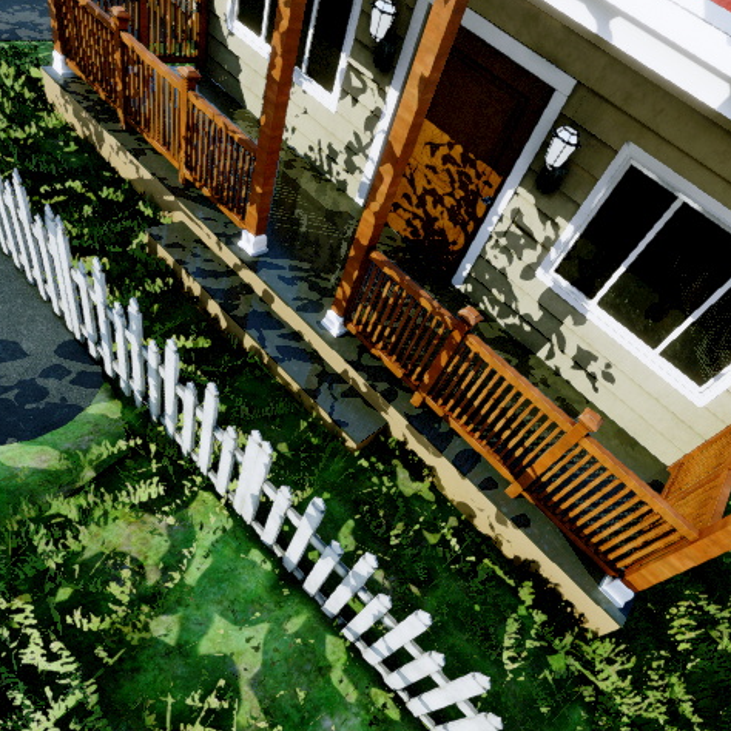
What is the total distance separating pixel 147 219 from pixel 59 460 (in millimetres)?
2868

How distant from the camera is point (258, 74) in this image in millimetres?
6549

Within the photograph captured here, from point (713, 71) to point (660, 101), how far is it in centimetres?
208

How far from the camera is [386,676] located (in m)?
3.10

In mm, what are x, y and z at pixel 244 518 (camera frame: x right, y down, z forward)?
(-865, 1125, 3571)

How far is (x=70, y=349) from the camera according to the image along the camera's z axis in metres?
4.30

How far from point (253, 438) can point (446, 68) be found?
4.10m

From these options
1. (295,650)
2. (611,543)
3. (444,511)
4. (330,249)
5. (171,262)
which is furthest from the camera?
(330,249)

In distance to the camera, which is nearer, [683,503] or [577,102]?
[683,503]

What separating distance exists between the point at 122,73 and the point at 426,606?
574 centimetres

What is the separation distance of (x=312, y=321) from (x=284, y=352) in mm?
381

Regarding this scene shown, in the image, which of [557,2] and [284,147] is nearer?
[557,2]

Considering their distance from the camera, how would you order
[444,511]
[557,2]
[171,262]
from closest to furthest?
[557,2]
[444,511]
[171,262]

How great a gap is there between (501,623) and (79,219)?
543cm

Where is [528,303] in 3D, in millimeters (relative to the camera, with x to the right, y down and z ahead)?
(1734, -642, 5164)

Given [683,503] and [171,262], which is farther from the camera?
[171,262]

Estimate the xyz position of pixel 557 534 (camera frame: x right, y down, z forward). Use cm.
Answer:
(156, 138, 381)

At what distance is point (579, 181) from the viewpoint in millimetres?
4387

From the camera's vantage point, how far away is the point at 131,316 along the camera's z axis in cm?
339

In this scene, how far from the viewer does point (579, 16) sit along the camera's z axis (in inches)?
90.6

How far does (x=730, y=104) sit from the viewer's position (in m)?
2.04

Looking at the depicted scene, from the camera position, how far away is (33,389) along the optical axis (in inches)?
157

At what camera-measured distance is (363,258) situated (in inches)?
157
